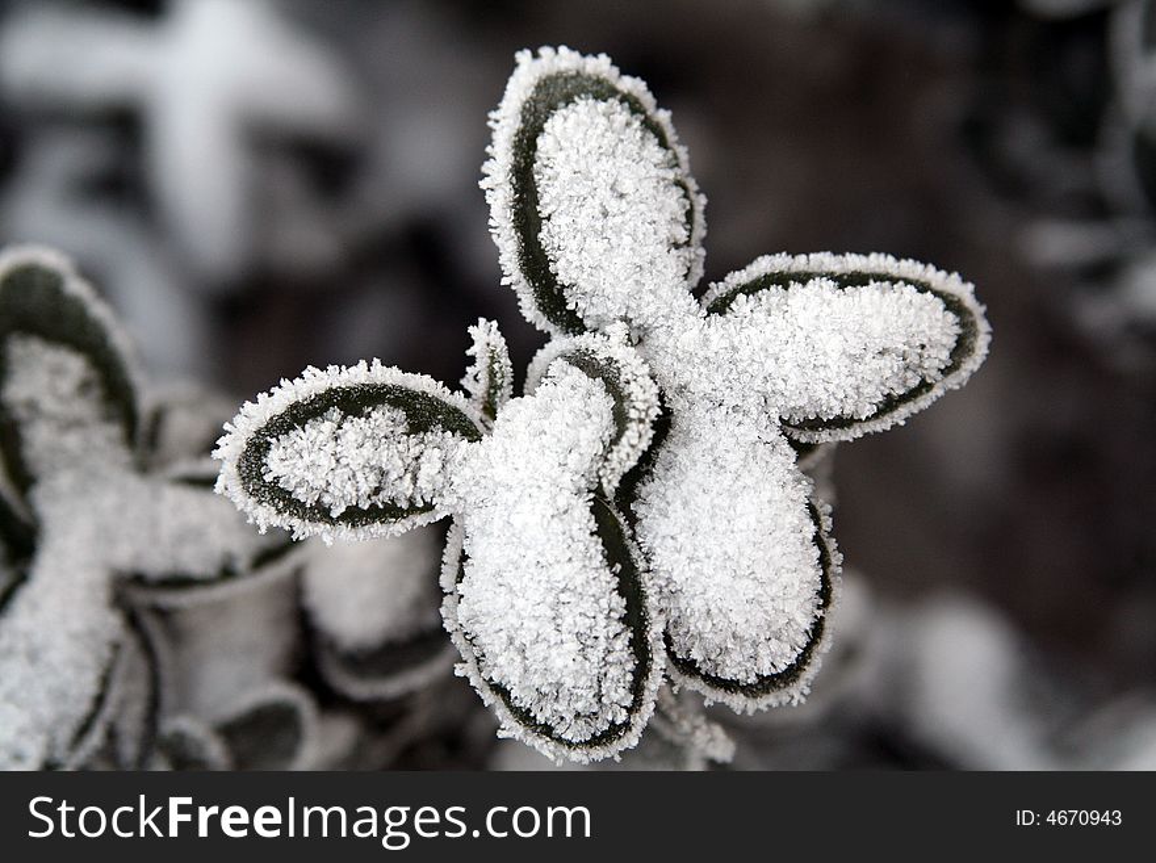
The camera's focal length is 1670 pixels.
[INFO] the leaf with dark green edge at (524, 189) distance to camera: 11.2 cm
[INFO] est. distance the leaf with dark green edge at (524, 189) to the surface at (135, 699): 5.8 cm
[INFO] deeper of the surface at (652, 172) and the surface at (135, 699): The surface at (135, 699)
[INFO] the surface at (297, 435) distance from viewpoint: 10.8 cm
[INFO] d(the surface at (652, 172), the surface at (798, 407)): 1.9 cm
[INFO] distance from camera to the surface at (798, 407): 11.2 cm
